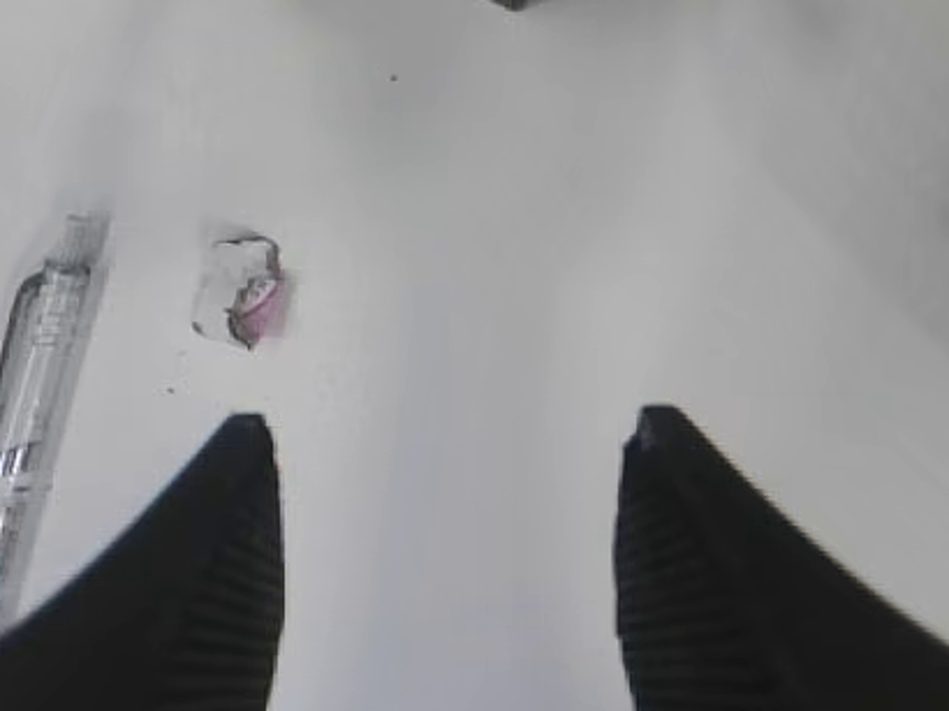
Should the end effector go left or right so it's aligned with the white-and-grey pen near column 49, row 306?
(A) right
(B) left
(B) left
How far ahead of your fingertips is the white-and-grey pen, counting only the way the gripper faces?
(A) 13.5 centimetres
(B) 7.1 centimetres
(A) 13.5 centimetres
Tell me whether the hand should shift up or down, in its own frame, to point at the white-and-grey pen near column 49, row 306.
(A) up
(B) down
(B) down
